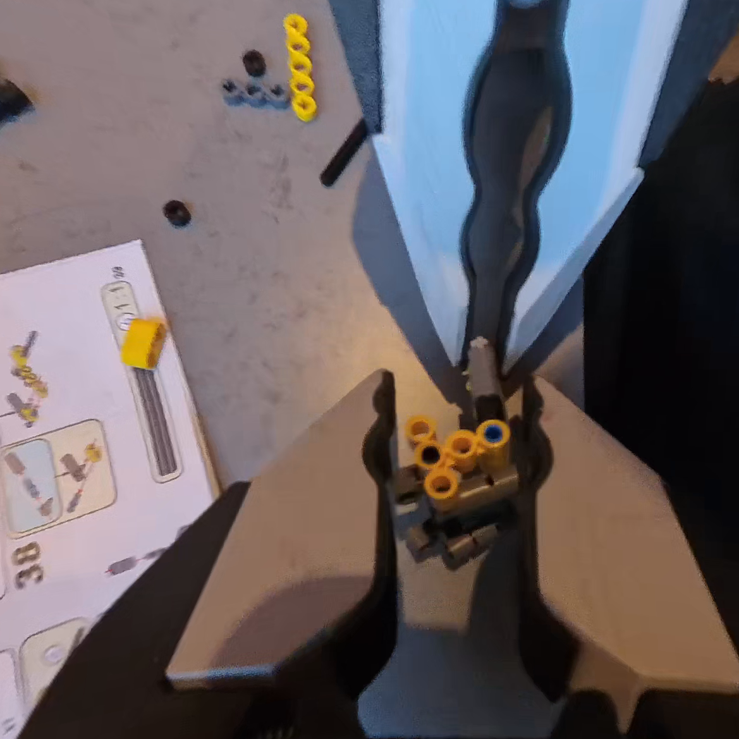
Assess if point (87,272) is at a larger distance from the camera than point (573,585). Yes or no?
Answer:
Yes
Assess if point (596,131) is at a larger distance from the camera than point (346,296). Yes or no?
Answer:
No
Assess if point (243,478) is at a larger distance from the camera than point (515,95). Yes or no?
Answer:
No
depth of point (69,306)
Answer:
It's about 18.8 centimetres away.
